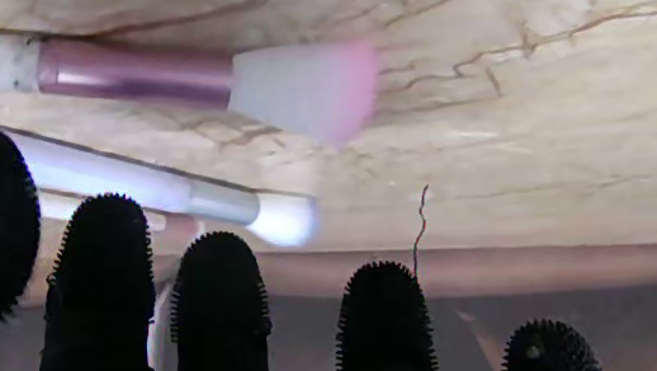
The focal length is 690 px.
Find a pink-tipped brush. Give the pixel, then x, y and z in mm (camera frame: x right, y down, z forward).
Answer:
(38,73), at (-60, -23, 137)

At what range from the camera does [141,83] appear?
14.5cm

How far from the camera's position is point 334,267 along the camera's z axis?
50.8 centimetres

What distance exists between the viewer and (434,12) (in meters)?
0.140

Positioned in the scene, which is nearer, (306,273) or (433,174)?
(433,174)

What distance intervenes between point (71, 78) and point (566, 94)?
12.6cm

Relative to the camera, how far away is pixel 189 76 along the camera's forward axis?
0.148m

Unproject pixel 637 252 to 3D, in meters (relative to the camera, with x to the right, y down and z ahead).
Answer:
(0.202, 0.045, 0.486)

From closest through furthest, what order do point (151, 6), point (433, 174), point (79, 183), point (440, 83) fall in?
point (151, 6)
point (440, 83)
point (79, 183)
point (433, 174)

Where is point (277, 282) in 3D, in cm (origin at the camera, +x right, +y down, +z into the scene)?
(-4.0, 7.2, 51.0)

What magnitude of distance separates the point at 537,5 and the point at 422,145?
9.8cm

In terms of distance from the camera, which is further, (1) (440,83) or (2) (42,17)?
(1) (440,83)

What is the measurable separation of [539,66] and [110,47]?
9.8cm

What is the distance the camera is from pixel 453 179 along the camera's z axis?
28.8 cm

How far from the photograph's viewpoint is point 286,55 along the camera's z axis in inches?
6.14

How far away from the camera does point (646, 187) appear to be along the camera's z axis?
307 mm

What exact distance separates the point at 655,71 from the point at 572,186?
0.133m

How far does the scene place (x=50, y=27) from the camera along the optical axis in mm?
137
